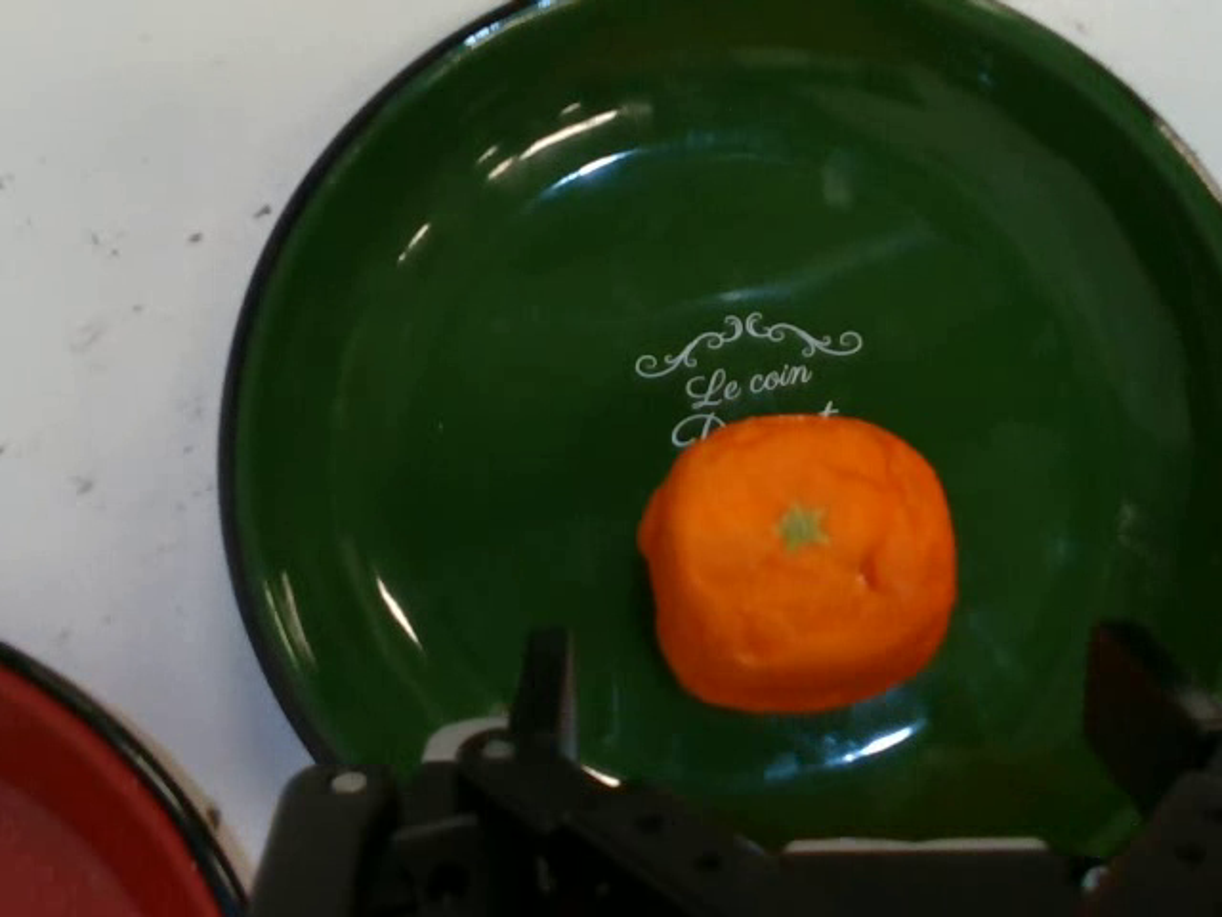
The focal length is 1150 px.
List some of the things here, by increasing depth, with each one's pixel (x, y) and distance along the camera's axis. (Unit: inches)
1. red bowl: [92, 824], 9.2 in
2. green plate: [568, 245], 11.1 in

